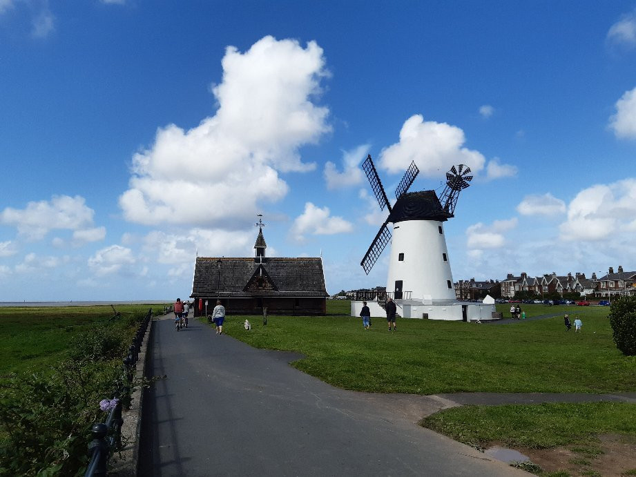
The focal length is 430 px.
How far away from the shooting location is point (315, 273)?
158 feet

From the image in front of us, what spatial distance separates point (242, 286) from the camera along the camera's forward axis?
154 feet

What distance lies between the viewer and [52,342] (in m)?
28.2

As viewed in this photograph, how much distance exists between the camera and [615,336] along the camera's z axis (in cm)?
1831

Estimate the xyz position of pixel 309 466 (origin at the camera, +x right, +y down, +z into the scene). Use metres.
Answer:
(-0.12, 3.31, 6.32)

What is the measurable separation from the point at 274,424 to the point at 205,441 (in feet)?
4.74

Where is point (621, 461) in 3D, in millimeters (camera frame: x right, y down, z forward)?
(4706, 3455, 6734)

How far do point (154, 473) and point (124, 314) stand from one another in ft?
186

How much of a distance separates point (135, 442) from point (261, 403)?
355cm

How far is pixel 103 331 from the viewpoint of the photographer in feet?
57.9

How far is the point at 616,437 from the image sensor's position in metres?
7.88

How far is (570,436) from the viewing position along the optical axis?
7859 millimetres

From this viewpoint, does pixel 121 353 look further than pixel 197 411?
Yes

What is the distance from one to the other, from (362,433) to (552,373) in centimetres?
966

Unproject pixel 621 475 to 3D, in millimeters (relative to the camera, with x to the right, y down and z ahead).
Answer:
(4298, 3368, 6164)

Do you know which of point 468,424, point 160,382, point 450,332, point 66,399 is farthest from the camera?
point 450,332

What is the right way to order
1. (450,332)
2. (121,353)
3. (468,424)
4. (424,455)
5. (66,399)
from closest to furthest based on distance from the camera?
(66,399), (424,455), (468,424), (121,353), (450,332)

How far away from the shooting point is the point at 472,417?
8852mm

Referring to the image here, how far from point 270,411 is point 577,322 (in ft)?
97.7

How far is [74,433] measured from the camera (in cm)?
487

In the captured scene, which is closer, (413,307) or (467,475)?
(467,475)

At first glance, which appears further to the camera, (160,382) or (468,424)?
(160,382)

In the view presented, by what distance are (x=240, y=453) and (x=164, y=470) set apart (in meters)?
1.15
